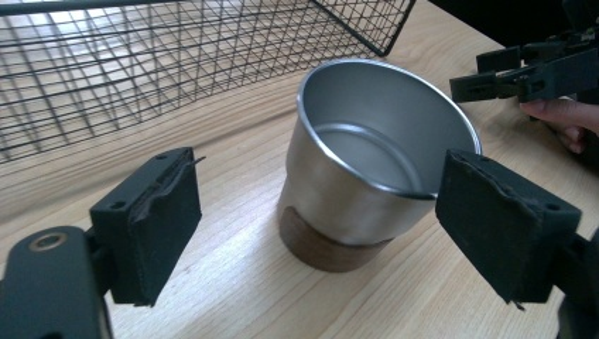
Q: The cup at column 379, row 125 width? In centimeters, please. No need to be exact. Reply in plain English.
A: A grasp on the cup at column 379, row 125 requires a jaw opening of about 6 centimeters.
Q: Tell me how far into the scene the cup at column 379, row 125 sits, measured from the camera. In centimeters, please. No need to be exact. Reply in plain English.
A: The cup at column 379, row 125 lies at roughly 17 centimeters from the camera.
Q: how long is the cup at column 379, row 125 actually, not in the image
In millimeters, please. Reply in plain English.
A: In real life, the cup at column 379, row 125 is about 109 millimeters long.
